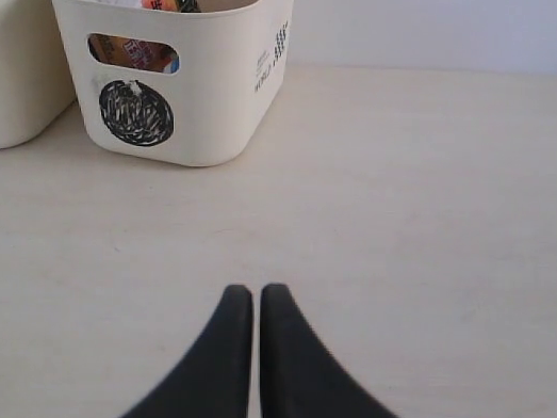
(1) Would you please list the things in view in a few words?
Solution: Pale bins, colourful packages, tabletop, dark gripper fingers
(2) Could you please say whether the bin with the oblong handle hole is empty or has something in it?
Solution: The bin has something in it.
(3) Checking: how far is the point at (x=229, y=75) from my camera right now (cm)? Roughly is fine. Reply in plain English.
Solution: It's 41 cm away.
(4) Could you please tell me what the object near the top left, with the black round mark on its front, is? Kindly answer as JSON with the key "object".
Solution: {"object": "white bin"}
(5) How far does the spot at pixel (x=519, y=323) lie from the point of view of this shot (cm)? Roughly is fine. Reply in plain English.
Solution: About 35 cm from the camera.
(6) Compute the depth of the spot at pixel (x=344, y=387) in camera coordinates. Measure in cm. Roughly is fine. Reply in plain English.
Solution: About 8 cm from the camera.
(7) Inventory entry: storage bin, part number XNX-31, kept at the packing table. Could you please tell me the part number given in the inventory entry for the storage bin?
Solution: The part number for the storage bin is XNX-31.
(8) Between the spot at pixel (x=370, y=209) and the spot at pixel (x=306, y=21), which is further from where the shot was taken? Reply in plain English.
Solution: The more distant is the spot at pixel (x=306, y=21).
